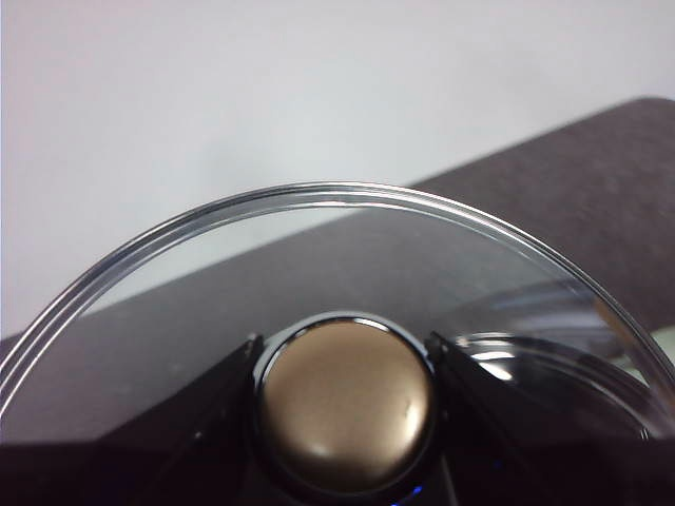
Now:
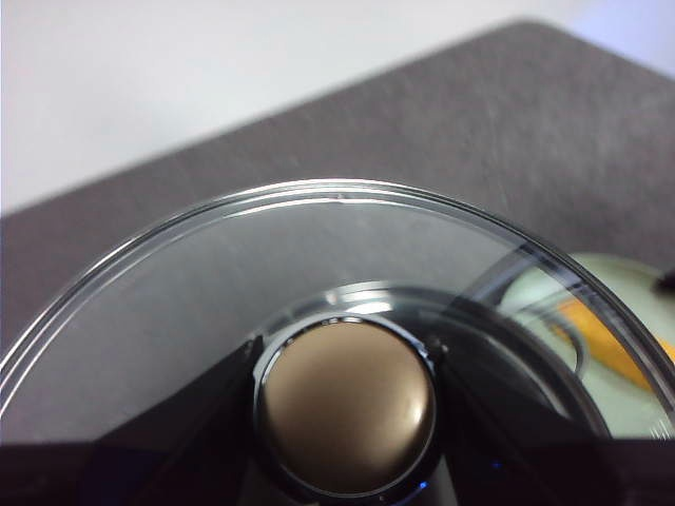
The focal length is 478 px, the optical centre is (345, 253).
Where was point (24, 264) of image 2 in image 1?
[201, 307]
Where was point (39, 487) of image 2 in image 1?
on the gripper
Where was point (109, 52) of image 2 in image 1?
[277, 144]
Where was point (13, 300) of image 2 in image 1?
[192, 335]
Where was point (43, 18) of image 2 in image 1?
[234, 120]
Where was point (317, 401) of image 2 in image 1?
moved
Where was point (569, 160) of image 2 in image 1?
out of view
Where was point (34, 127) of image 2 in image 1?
hidden
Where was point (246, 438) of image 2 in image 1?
on the gripper
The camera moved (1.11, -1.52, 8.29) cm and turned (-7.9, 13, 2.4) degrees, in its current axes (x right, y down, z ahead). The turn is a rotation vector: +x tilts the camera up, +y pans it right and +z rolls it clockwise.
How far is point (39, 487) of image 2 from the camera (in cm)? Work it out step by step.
Match in image 1: it moves with the camera, so can't triangulate
Estimated depth ≈ 5.2 cm
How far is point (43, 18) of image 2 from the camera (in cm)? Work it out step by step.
Match in image 1: (234, 120)
Lens distortion: small
With the camera's turn undone = (234, 120) rotated by (7.9, -13, -2.4) degrees = (93, 38)
Parallax in x = 93 - 43 = 50 px
Pixels from centre = 93 - 345 = -252 px
Depth = (focal length * move right - pixels from centre * move ahead) / parallax = (478 * 1.11 - (-252) * 8.29) / 50 = (530.58 - (-2089.08)) / 50 = 2619.66 / 50 = 52.4 cm
